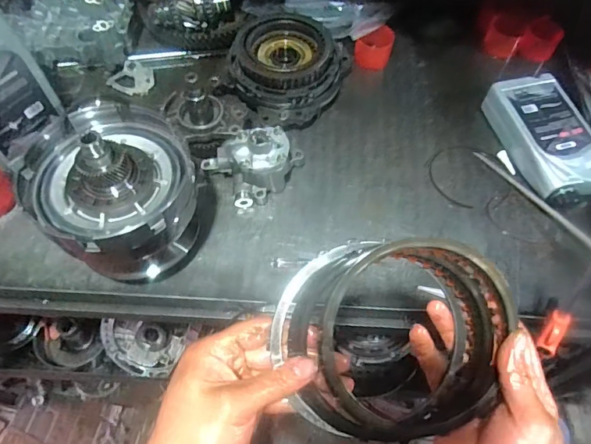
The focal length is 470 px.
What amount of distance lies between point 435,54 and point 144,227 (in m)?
0.648

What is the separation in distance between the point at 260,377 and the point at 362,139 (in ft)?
1.666

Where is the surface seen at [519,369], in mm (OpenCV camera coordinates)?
(158, 104, 317)

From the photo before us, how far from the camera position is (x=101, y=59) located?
77.8cm

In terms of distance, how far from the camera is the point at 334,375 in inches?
12.90

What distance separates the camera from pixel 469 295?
0.334 meters

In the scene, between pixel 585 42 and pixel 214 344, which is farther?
pixel 585 42

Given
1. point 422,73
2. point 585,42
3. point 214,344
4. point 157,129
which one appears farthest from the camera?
point 585,42

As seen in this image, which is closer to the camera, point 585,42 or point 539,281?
point 539,281

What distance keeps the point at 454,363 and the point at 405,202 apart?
0.365 m

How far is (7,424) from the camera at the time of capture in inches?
55.26

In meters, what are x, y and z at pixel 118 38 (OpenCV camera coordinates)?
(-0.284, -0.295, 0.772)

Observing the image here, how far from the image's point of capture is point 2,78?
24.55 inches

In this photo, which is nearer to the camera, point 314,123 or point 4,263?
point 4,263

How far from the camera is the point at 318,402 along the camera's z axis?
0.337 m

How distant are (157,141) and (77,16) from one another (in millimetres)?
382

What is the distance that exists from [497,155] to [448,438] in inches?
20.51

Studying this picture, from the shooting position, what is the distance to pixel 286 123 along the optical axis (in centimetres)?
72.4

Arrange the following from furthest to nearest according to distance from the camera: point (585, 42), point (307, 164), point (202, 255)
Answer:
point (585, 42) → point (307, 164) → point (202, 255)

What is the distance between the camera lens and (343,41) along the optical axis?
0.789 metres

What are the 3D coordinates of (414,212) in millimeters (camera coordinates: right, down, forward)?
(176, -14, 675)

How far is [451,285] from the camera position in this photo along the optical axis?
33.4 cm
